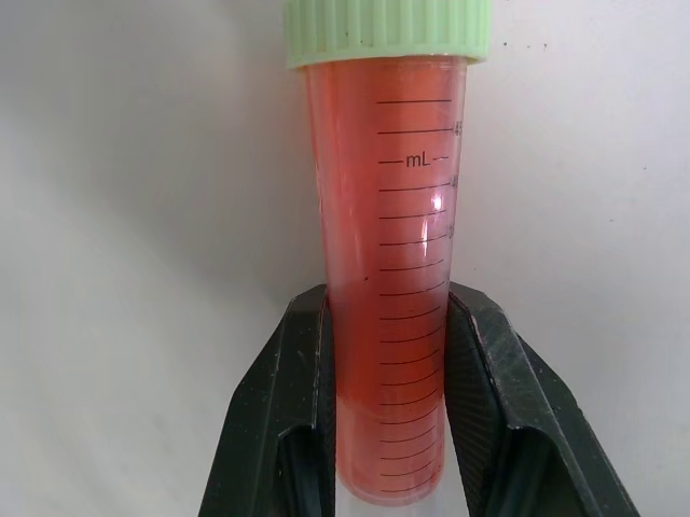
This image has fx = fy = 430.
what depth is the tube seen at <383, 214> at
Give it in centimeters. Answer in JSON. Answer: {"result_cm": 7.3}
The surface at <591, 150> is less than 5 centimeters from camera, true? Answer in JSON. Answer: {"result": false}
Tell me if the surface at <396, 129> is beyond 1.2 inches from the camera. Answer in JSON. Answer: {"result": true}
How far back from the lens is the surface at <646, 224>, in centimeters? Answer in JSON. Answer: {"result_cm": 10.1}
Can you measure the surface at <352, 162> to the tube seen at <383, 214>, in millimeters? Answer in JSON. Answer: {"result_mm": 10}
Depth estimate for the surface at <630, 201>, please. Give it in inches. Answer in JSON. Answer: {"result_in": 3.9}
